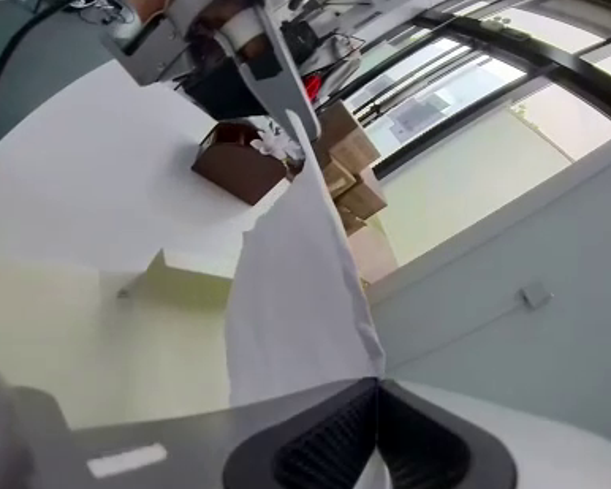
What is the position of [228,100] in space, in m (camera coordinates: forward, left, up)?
(0.189, 0.069, 0.118)

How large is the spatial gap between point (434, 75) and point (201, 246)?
98.58 inches

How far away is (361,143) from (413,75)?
5.684ft

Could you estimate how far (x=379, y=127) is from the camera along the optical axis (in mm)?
2003

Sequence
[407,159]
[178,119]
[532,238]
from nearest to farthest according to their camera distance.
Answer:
[178,119] < [532,238] < [407,159]

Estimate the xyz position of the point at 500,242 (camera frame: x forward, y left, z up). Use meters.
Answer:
(0.700, -0.727, 0.016)

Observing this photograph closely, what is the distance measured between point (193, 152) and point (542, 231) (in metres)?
1.101

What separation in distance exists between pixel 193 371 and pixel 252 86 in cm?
29.2

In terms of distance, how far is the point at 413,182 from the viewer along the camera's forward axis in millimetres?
1506

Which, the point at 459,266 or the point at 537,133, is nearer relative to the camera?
the point at 459,266

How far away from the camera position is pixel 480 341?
630 millimetres

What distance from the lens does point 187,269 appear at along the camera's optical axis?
0.275m

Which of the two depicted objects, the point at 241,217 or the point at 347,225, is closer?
the point at 241,217

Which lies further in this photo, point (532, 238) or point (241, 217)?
point (532, 238)

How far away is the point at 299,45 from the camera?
7.774ft

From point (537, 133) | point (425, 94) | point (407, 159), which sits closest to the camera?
point (537, 133)

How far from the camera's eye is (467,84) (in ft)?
4.930

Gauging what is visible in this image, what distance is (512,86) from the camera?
1.132 metres

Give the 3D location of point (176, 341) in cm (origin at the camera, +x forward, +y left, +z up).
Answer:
(27.1, 15.8, -11.0)

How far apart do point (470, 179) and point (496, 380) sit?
116.5 centimetres

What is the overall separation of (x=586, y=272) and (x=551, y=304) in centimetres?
17.6

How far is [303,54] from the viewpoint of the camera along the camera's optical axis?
2468mm

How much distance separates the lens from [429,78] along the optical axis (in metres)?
1.800
